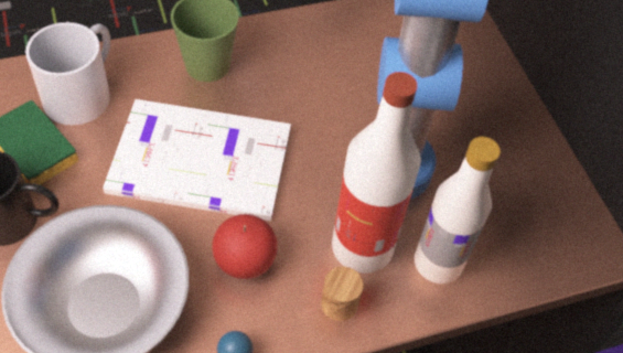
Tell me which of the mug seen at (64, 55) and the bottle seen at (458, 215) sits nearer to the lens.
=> the bottle
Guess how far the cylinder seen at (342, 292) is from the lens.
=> 88.8 centimeters
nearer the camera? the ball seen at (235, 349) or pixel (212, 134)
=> the ball seen at (235, 349)
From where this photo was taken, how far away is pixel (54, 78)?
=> 98.0 centimeters
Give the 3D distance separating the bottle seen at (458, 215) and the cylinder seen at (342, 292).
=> 15.5 centimeters
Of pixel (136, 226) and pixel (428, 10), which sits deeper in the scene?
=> pixel (136, 226)
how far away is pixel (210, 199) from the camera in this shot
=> 99.2 centimeters
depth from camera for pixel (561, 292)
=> 96.5 centimeters
